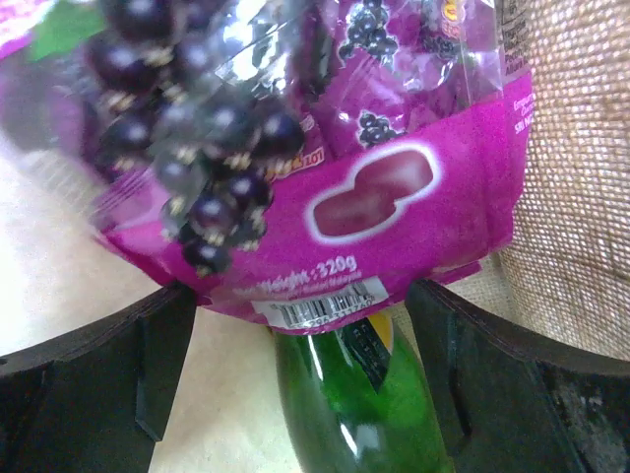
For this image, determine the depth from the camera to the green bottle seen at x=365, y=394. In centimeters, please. 15.5 cm.
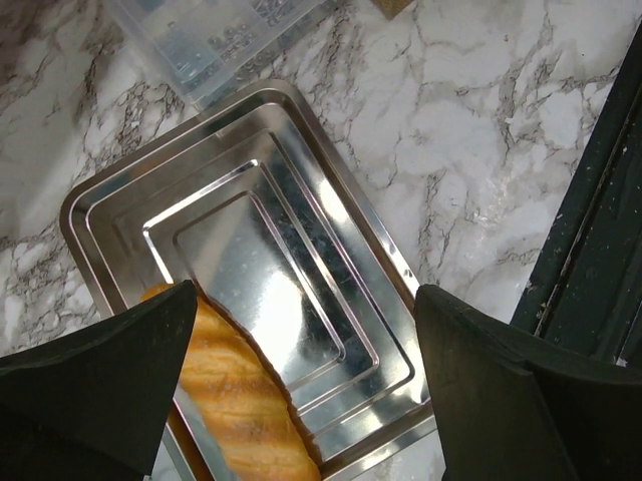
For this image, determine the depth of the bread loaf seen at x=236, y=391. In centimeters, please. 30.9 cm.
